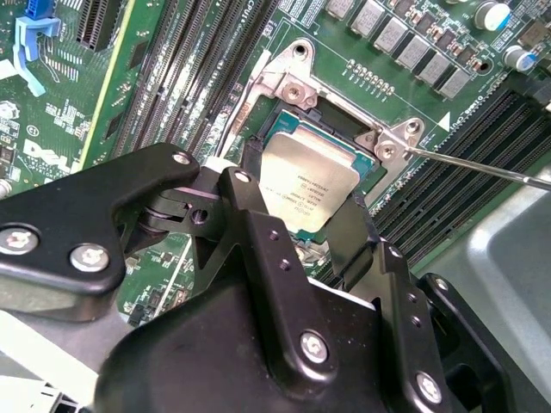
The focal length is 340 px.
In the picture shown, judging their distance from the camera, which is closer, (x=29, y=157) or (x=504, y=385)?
(x=504, y=385)

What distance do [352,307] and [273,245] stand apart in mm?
28

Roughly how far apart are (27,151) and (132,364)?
144mm

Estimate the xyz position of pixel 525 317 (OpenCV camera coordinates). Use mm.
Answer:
(101, 45, 135)

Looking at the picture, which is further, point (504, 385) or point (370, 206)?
point (370, 206)

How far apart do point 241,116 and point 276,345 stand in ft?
0.328

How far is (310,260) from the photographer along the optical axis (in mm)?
183

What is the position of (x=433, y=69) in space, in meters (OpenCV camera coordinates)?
(0.057, -0.049, 0.122)

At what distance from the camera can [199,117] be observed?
140mm

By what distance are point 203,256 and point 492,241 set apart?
140 mm

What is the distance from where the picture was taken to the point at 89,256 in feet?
0.206

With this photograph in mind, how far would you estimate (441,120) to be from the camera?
0.139m

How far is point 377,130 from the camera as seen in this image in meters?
0.137

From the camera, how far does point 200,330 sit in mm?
61

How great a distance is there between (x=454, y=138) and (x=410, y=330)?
3.73 inches

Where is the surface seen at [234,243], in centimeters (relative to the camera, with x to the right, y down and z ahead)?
(-1.0, 1.0, 9.0)

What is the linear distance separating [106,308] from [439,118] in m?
0.136

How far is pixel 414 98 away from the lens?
13.4 centimetres

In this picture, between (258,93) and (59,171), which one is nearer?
(258,93)

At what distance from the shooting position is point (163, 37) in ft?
0.402

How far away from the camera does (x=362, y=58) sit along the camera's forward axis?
4.99 inches

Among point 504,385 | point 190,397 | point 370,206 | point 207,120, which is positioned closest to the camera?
point 190,397

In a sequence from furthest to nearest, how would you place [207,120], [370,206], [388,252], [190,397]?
[370,206], [207,120], [388,252], [190,397]
